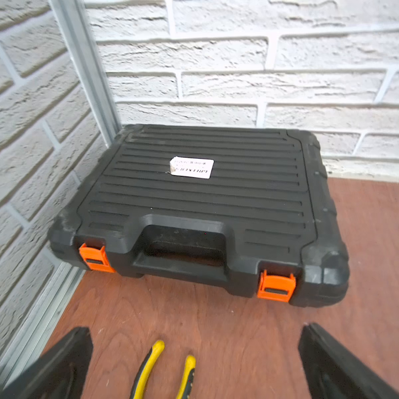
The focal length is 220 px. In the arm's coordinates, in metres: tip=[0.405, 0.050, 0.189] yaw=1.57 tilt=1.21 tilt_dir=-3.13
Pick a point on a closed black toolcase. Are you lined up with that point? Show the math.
Closed black toolcase: at (204, 207)
Spot straight below the gripper: (206, 385)
Gap right in the picture ≈ 0.004 m
Gap up in the picture ≈ 0.165 m
Picture right, in the arm's axes = (cos(yaw), sin(yaw)) = (cos(1.57), sin(1.57)) = (0.001, 1.000)
Picture up, in the arm's axes = (-sin(yaw), cos(yaw)) = (-1.000, 0.001)
Move = gap right × picture right + gap up × picture up = 0.004 × (0.001, 1.000) + 0.165 × (-1.000, 0.001) = (-0.165, 0.004) m
Target = tip + move = (0.405, 0.050) + (-0.165, 0.004) = (0.240, 0.054) m
Length of the move = √((-0.165)² + 0.004²) = 0.165 m
Lined up (within 0.02 m)? 0.165 ≥ 0.02, so no
